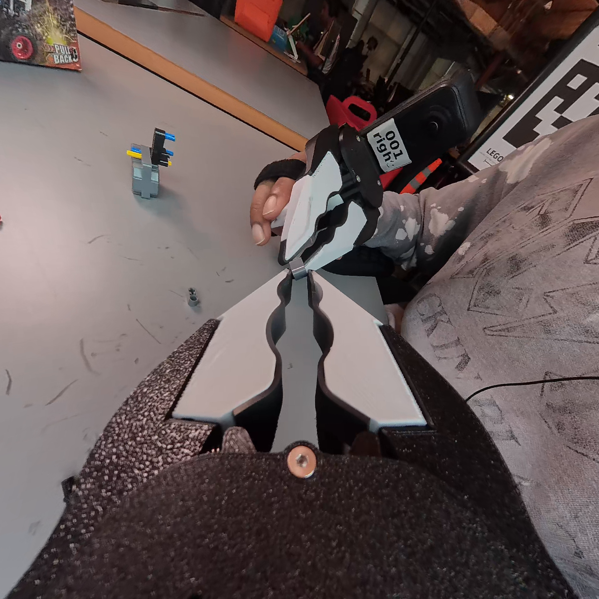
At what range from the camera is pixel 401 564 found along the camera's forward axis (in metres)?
0.039

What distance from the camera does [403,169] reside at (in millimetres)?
950

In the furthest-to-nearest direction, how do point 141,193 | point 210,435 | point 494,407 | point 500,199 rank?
point 500,199
point 141,193
point 494,407
point 210,435

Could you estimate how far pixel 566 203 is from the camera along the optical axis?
0.221m

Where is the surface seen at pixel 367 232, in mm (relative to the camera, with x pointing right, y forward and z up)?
(59, 216, 57)

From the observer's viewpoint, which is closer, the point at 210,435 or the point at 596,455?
the point at 210,435

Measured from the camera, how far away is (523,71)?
13.697ft

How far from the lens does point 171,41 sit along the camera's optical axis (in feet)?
1.889

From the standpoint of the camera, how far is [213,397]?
0.068 m

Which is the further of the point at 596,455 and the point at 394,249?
the point at 394,249

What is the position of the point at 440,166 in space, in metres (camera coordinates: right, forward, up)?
(0.682, 1.216, 0.643)

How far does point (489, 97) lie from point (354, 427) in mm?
1236

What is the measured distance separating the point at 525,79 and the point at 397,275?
6325 mm

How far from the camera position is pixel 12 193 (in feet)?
0.677

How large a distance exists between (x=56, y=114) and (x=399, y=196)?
44.7 cm

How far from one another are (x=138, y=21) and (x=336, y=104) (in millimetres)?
691

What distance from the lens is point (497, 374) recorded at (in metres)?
0.202
